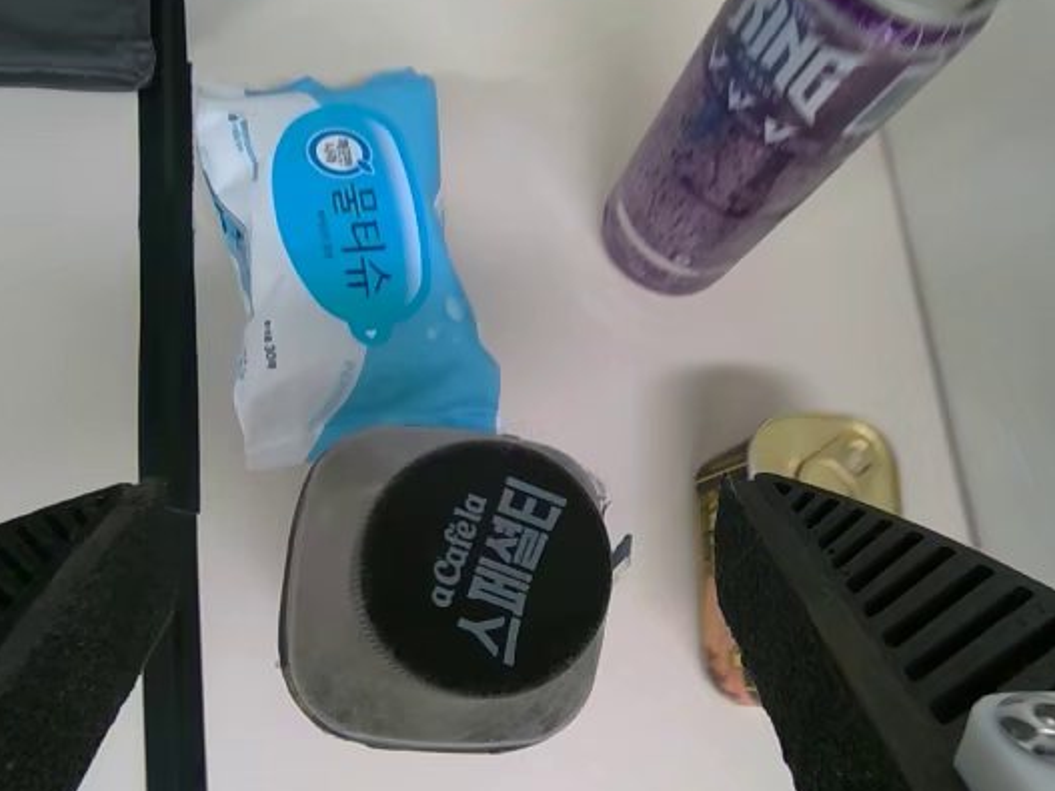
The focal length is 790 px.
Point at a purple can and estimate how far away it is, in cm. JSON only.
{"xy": [813, 55], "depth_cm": 19.3}
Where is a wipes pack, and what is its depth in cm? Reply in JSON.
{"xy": [361, 339], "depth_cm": 23.9}
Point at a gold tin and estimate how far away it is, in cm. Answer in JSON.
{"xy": [841, 455], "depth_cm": 26.9}
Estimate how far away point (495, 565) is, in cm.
11.6
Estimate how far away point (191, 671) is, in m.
0.258
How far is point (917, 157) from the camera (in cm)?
35.1
